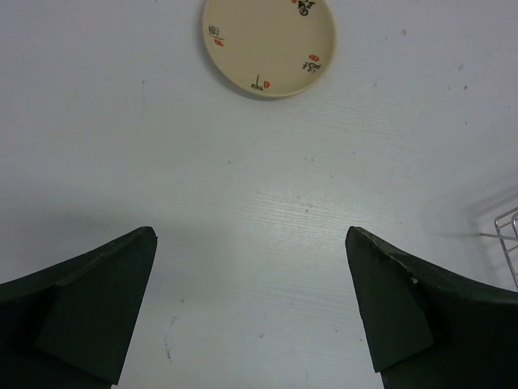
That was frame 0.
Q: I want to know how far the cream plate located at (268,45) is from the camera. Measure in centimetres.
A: The cream plate located at (268,45) lies at roughly 34.8 cm from the camera.
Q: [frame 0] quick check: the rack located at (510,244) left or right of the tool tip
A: With the gripper as reference, the rack located at (510,244) sits to the right.
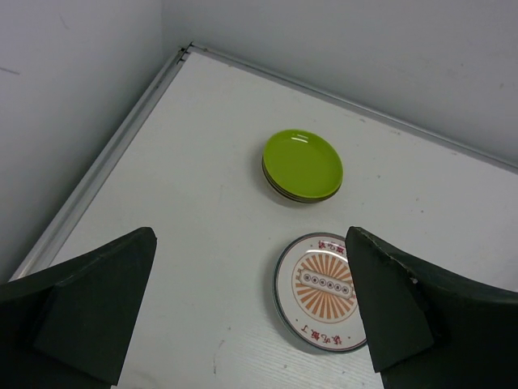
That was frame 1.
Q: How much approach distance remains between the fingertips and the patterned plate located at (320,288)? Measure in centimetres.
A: The forward offset of the patterned plate located at (320,288) from the gripper's fingertips along the approach axis is 12.0 cm.
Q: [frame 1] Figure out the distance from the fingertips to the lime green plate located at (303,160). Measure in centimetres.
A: Straight-line range from the fingertips to the lime green plate located at (303,160): 44.8 cm.
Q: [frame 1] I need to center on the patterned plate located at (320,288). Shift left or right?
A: The patterned plate located at (320,288) lies to the gripper's right.
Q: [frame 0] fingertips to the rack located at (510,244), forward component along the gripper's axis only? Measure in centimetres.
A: Measured along the approach axis, the fingertips are short of the rack located at (510,244) by 12.1 cm.
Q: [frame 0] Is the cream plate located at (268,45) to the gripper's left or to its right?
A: To grasp the cream plate located at (268,45), the jaws have to slide right.
